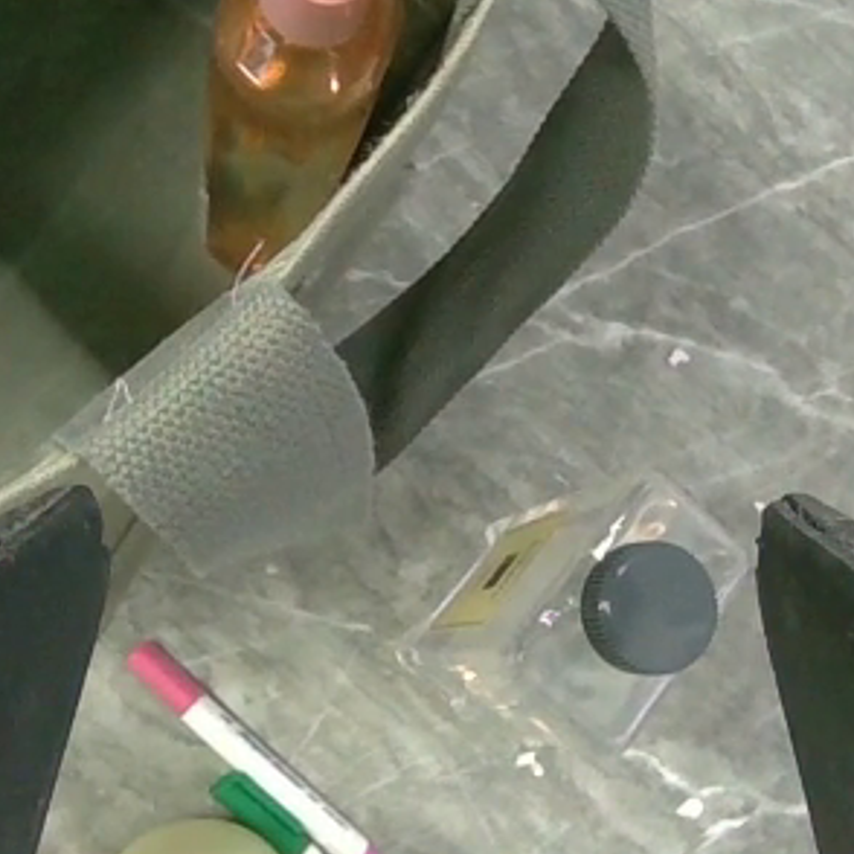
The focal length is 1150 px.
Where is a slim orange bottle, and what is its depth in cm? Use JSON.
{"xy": [294, 91], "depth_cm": 32.5}
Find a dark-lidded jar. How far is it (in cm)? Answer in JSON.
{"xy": [602, 608], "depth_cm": 30.1}
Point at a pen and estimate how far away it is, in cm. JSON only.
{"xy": [315, 823], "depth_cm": 43.2}
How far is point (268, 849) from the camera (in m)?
0.410
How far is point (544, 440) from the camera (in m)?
0.497
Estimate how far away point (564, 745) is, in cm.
47.0
